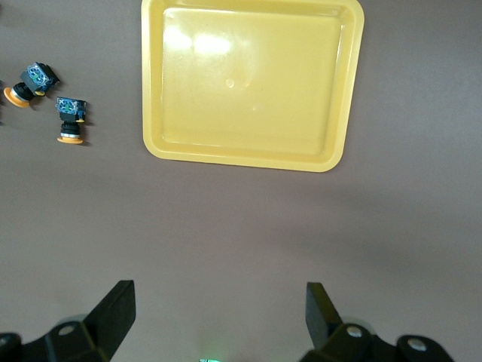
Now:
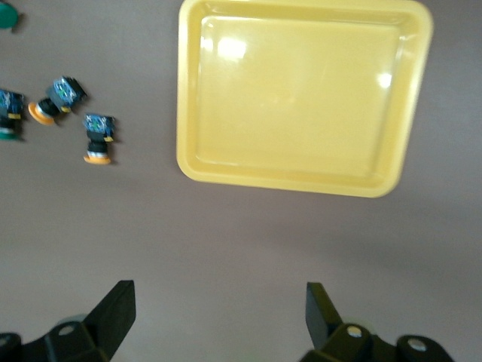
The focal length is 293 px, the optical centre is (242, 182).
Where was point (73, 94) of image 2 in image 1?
[46, 79]
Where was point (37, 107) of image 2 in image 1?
[12, 91]
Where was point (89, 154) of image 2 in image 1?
[63, 135]
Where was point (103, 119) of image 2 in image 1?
[75, 102]
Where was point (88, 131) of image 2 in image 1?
[61, 113]
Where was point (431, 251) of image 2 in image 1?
[377, 223]
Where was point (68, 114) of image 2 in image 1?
[42, 98]
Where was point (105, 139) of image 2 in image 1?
[77, 121]
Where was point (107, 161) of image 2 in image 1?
[79, 142]
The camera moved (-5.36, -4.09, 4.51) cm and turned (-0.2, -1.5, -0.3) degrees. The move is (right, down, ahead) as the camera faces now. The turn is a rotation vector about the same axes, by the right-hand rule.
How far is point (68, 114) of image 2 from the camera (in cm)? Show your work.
In image 1: (42, 98)
Lens distortion: small
Without the rotation = (42, 98) rotated by (0.2, 1.5, 0.3) degrees = (53, 97)
Shift in y = 97 - 114 = -17 px
Pixels from centre = 97 - 182 = -85 px
Depth = (focal length × move down - pixels from centre × move ahead) / shift = (293 × (-4.09) - (-85) × 4.51) / (-17) = (-1198.37 - (-383.35)) / (-17) = -815.02 / (-17) = 47.9 cm
